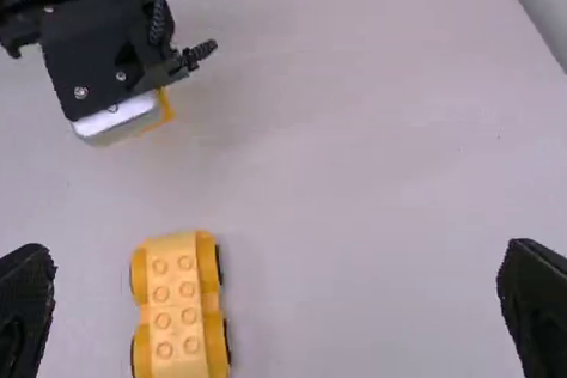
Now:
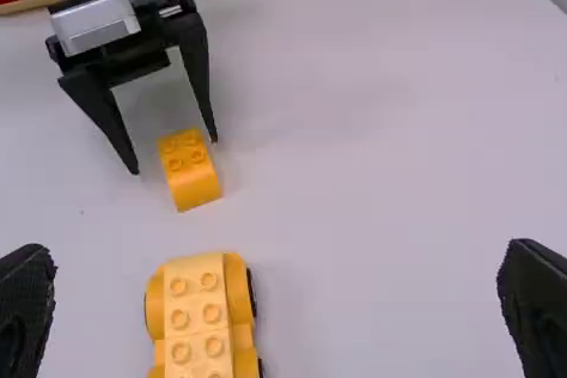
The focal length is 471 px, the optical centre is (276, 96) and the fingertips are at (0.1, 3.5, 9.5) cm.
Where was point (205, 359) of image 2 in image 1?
[182, 326]
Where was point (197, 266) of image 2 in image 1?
[175, 249]
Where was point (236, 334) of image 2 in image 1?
[205, 301]
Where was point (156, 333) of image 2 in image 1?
[140, 297]
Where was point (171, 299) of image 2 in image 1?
[154, 276]
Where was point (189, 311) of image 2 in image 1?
[169, 287]
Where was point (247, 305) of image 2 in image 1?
[214, 276]
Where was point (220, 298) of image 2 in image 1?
[194, 276]
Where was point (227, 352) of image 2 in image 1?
[199, 320]
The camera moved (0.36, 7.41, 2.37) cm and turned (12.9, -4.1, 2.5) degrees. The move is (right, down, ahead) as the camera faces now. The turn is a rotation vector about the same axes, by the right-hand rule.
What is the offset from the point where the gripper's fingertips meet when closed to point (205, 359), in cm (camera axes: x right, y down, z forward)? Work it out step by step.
Match in image 1: (182, 326)
Lens distortion: small
Without the rotation = (182, 326) rotated by (-12.9, 4.1, -2.5) degrees = (219, 476)
Parallax in y = 476 − 359 = 117 px
Pixels from centre = 476 − 96 = 380 px
Depth = (focal length × move down − pixels from centre × move ahead) ÷ parallax = (471 × 7.41 − 380 × 2.37) ÷ 117 = (3490.11 − 900.6) ÷ 117 = 2589.51 ÷ 117 = 22.1 cm
Right of the camera ≈ -3.4 cm
Down from the camera ≈ 12.5 cm
Offset = (right, down, depth) − fingertips = (-3.4, 12.5, 22.1) − (0.1, 3.5, 9.5) = (-3.5, 9.0, 12.6) cm
Between the fingers? no
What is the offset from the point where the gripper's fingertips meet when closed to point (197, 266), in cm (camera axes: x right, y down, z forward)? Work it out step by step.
Match in image 1: (175, 249)
Lens distortion: small
Without the rotation = (175, 249) rotated by (-12.9, 4.1, -2.5) degrees = (211, 379)
Parallax in y = 379 − 266 = 113 px
Pixels from centre = 379 − 96 = 283 px
Depth = (focal length × move down − pixels from centre × move ahead) ÷ parallax = (471 × 7.41 − 283 × 2.37) ÷ 113 = (3490.11 − 670.71) ÷ 113 = 2819.4 ÷ 113 = 25.0 cm
Right of the camera = (x − centre x) × depth ÷ focal length = (197 − 276) × 25.0 ÷ 471 = -4.2 cm
Down from the camera = (y − centre y) × depth ÷ focal length = (266 − 96) × 25.0 ÷ 471 = 9.0 cm
Offset = (right, down, depth) − fingertips = (-4.2, 9.0, 25.0) − (0.1, 3.5, 9.5) = (-4.3, 5.5, 15.5) cm
Between the fingers? no
